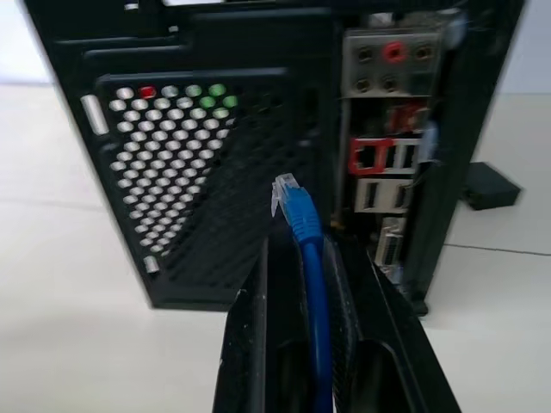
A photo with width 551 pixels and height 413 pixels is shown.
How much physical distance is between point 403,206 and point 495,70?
2.81 inches

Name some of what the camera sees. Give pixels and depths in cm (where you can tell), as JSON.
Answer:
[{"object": "red-rimmed squarish port", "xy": [368, 157], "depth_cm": 15.9}, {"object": "blue ethernet cable", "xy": [310, 259]}]

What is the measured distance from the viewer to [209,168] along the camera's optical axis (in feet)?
0.549

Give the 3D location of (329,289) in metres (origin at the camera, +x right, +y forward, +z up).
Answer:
(0.012, 0.070, -0.017)

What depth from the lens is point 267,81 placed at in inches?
5.52

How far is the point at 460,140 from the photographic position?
15.0 centimetres

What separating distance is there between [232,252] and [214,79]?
10.2 centimetres

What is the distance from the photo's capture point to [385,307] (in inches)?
2.48

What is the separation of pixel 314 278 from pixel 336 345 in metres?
0.014

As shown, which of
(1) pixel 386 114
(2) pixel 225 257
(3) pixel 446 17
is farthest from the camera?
(2) pixel 225 257

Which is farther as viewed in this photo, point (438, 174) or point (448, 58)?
point (438, 174)

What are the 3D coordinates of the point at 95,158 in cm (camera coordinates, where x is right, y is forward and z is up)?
(-8.9, 17.1, 2.4)

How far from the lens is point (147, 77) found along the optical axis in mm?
144

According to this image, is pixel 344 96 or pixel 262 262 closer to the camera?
pixel 262 262

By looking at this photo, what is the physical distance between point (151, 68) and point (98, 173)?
6.7 cm

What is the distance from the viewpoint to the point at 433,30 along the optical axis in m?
0.126

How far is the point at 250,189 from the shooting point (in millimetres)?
175

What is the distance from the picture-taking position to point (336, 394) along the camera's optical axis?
0.063m
